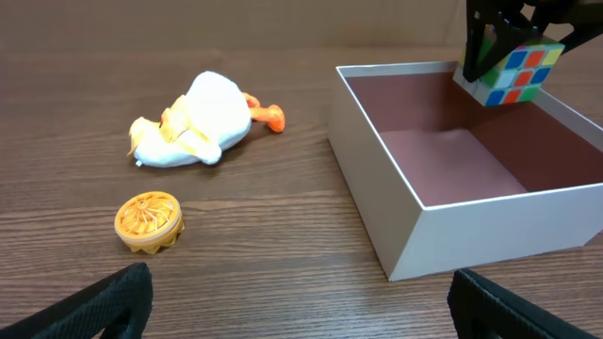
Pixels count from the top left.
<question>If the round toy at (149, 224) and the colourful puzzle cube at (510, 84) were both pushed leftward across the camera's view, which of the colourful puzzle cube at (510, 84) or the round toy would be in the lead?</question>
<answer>the round toy</answer>
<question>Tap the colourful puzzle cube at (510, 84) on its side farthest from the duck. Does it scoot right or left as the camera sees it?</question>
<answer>left</answer>
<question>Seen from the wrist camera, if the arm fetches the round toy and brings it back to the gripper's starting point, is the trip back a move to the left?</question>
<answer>no</answer>
